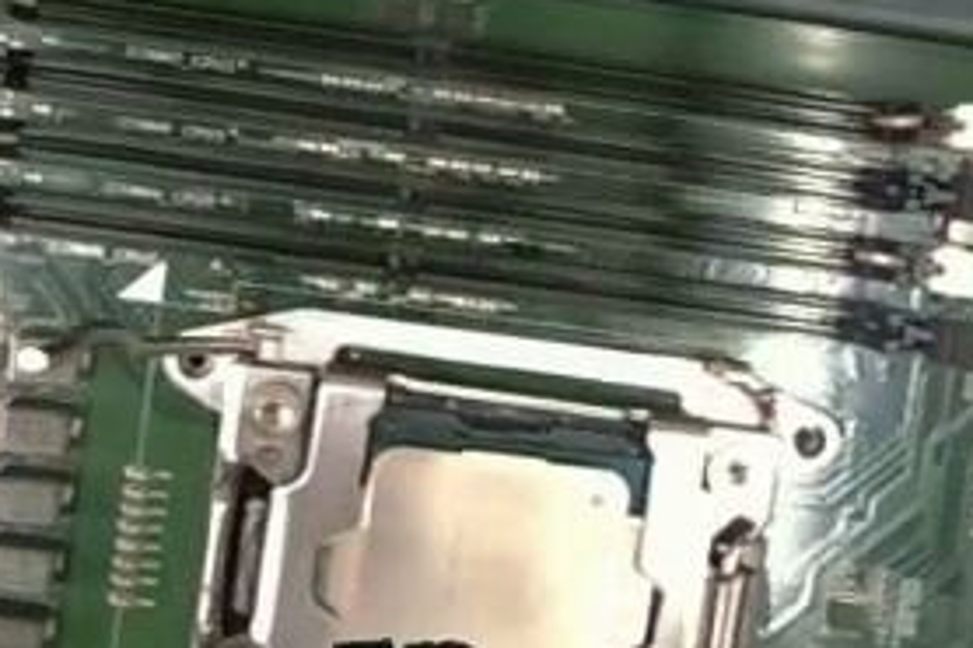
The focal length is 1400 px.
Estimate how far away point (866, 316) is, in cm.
20.9
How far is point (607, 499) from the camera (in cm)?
20.4
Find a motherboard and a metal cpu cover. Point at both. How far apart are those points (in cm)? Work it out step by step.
Motherboard: pixel (15, 331), depth ≈ 20.8 cm
Metal cpu cover: pixel (614, 611), depth ≈ 20.4 cm
Difference in the image plane ≈ 9.8 cm
Depth difference = 20.8 - 20.4 = 0.4 cm
Straight-line distance = √(difference in the image plane² + depth difference²) = √(9.8² + 0.4²) = 9.8 cm
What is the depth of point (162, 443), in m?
0.209
